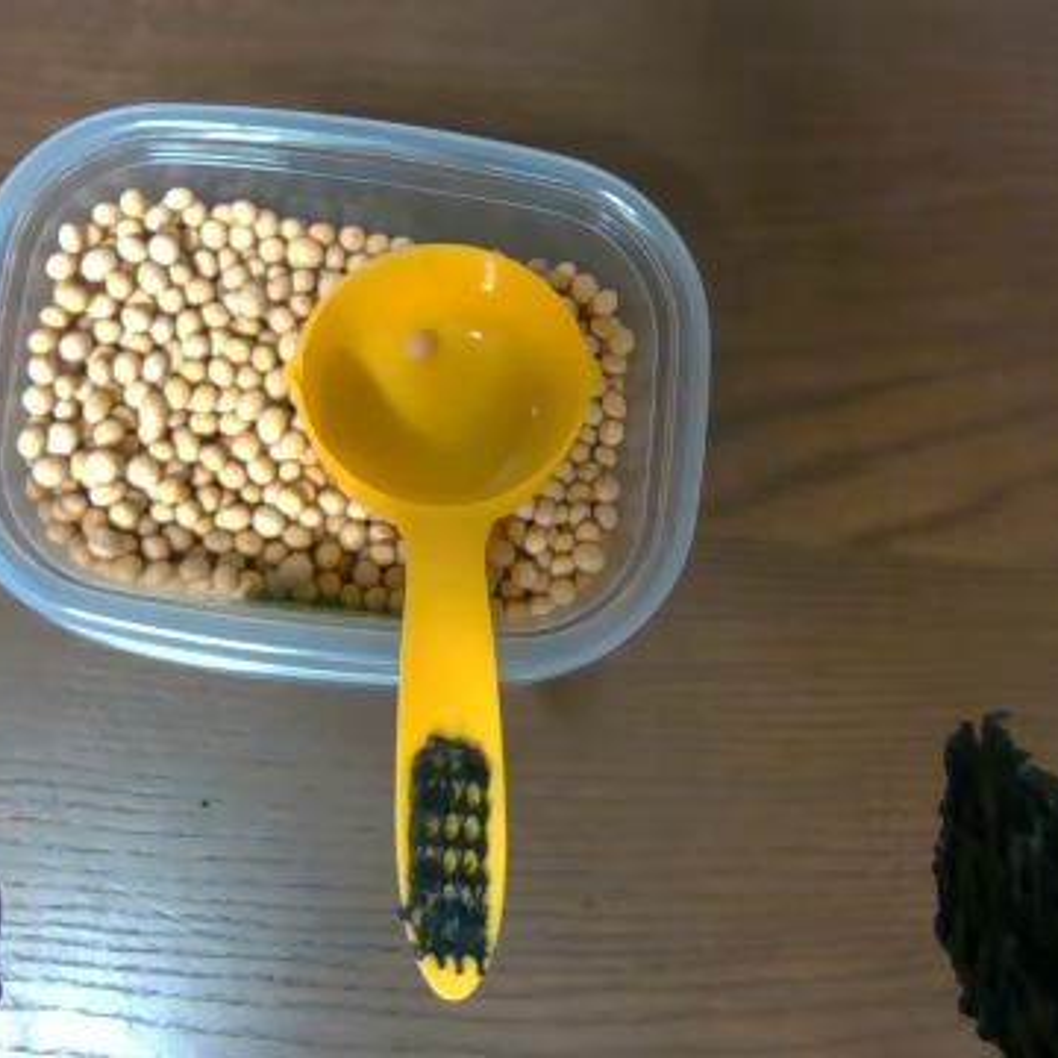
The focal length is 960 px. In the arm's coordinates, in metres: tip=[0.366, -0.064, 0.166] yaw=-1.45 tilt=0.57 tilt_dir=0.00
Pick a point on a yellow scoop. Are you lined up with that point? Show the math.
Yellow scoop: at (442, 371)
Where the gripper would land: (389, 764)
Error right in the picture ≈ 0.012 m
Error up in the picture ≈ 0.090 m
Picture right, in the arm's axes = (cos(yaw), sin(yaw)) = (cos(-1.45), sin(-1.45)) = (0.121, -0.993)
Picture up, in the arm's axes = (-sin(yaw), cos(yaw)) = (0.993, 0.121)
Move = error right × picture right + error up × picture up = 0.012 × (0.121, -0.993) + 0.090 × (0.993, 0.121) = (0.091, -0.001) m
Target = tip + move = (0.366, -0.064) + (0.091, -0.001) = (0.457, -0.065) m
Distance to move = √(0.091² + (-0.001)²) = 0.091 m
Lined up (within 0.02 m)? 0.091 ≥ 0.02, so no
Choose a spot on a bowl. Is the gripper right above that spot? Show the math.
Bowl: at (433, 186)
Where the gripper would land: (389, 764)
Error right in the picture ≈ 0.009 m
Error up in the picture ≈ 0.131 m
Picture right, in the arm's axes = (cos(yaw), sin(yaw)) = (cos(-1.45), sin(-1.45)) = (0.121, -0.993)
Picture up, in the arm's axes = (-sin(yaw), cos(yaw)) = (0.993, 0.121)
Move = error right × picture right + error up × picture up = 0.009 × (0.121, -0.993) + 0.131 × (0.993, 0.121) = (0.131, 0.007) m
Target = tip + move = (0.366, -0.064) + (0.131, 0.007) = (0.497, -0.057) m
Distance to move = √(0.131² + 0.007²) = 0.131 m
Lined up (within 0.02 m)? 0.131 ≥ 0.02, so no
